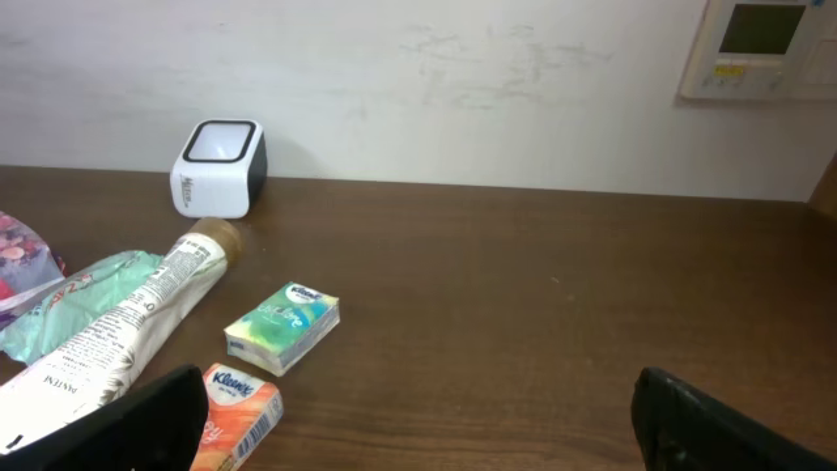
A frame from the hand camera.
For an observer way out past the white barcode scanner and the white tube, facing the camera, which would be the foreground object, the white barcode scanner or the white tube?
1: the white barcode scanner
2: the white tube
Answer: 1
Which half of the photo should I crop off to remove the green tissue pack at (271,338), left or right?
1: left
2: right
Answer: 1
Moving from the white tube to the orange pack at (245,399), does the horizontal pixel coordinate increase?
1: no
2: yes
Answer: 2
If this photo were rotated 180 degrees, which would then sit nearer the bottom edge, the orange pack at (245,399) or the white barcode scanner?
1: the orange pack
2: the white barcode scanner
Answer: 2
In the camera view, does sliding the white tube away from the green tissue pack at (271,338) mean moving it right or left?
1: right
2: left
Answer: 2
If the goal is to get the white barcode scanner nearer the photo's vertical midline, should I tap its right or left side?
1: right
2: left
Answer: 2
